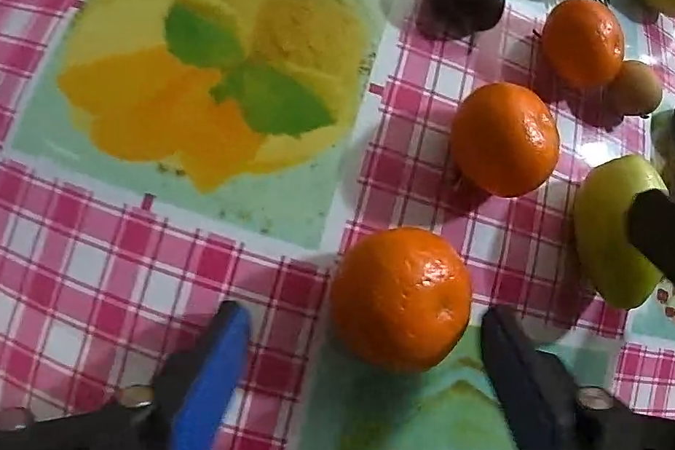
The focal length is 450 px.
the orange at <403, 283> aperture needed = 1.4 inches
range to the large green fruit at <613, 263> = 5.0 inches
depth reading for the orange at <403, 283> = 4.1 inches
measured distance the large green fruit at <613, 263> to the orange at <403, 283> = 2.9 inches
